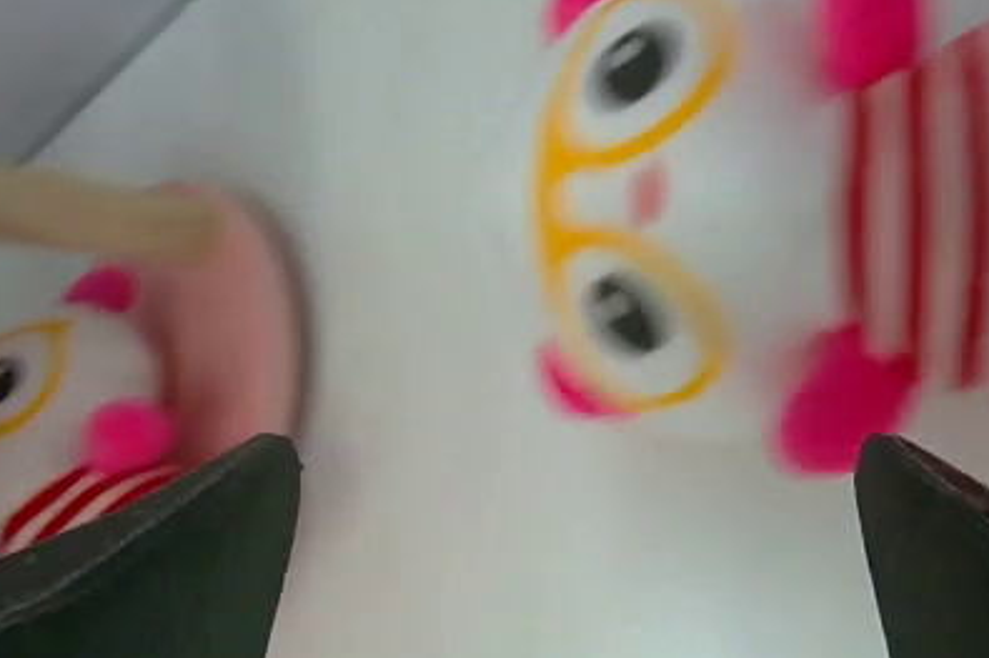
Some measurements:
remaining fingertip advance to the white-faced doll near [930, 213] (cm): 6.6
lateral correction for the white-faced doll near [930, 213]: right
